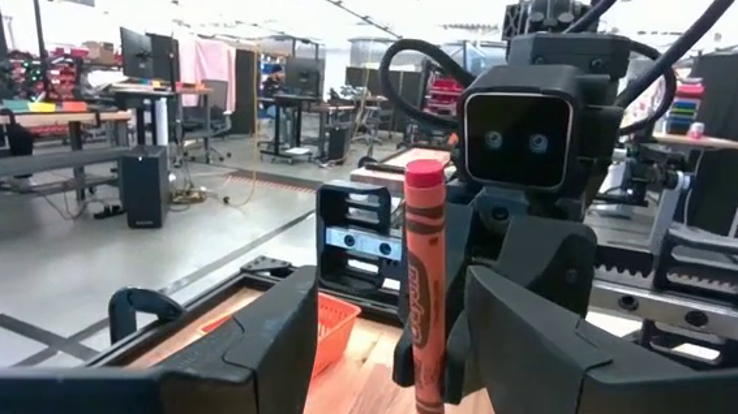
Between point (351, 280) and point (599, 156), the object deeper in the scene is point (351, 280).
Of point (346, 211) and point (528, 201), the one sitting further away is point (346, 211).
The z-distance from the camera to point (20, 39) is 3.838 metres.
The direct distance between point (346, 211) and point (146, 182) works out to 3.537 metres.
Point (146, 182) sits 3.288 metres from the camera.
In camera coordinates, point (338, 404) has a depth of 0.424 metres.
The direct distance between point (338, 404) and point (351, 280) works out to 0.257 metres.
